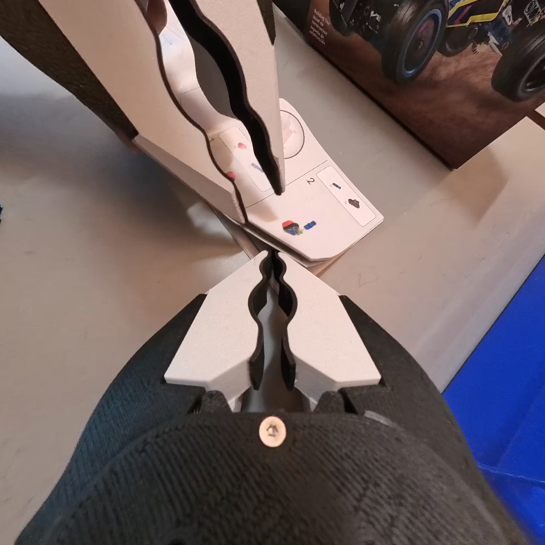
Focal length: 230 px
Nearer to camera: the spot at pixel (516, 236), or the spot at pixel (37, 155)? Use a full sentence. Weighing the spot at pixel (516, 236) against the spot at pixel (37, 155) for camera distance, the nearer is the spot at pixel (37, 155).
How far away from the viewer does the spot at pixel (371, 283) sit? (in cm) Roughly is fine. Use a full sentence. The camera is separated from the spot at pixel (371, 283) by 16 cm.
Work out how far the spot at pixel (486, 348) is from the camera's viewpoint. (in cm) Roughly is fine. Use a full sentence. The spot at pixel (486, 348) sits 15 cm from the camera.
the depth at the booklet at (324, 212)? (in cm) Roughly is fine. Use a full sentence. The booklet at (324, 212) lies at roughly 17 cm from the camera.
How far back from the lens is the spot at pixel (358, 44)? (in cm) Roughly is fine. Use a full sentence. The z-distance from the camera to the spot at pixel (358, 44) is 19 cm.
